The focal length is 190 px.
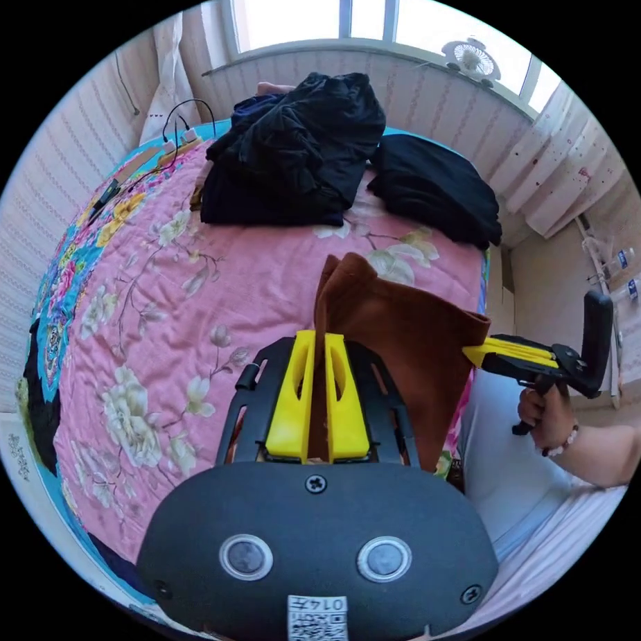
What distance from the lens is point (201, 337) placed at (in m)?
0.256

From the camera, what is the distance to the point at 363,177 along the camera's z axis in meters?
0.352

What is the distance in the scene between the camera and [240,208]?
29.5 cm

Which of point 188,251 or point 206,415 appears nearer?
point 206,415

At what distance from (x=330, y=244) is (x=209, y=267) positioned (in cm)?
20.4

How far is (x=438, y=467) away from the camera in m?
0.212

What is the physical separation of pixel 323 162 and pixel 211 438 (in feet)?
1.522

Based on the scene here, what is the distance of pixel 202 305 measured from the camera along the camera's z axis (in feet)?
0.891

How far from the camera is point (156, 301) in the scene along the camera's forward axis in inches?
10.91

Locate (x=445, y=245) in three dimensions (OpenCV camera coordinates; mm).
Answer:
(225, -137, 296)

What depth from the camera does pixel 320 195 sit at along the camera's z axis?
27.9 cm

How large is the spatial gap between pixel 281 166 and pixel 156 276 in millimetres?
298

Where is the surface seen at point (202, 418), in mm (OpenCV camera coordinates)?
(-163, 133, 218)

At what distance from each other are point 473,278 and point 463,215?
0.372ft

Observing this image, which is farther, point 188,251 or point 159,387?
point 188,251

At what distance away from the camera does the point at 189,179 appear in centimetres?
39.3

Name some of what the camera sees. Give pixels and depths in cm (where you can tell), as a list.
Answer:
- small fan (471, 59)
- pink floral quilt (197, 303): 27.3 cm
- dark brown pants (405, 352)
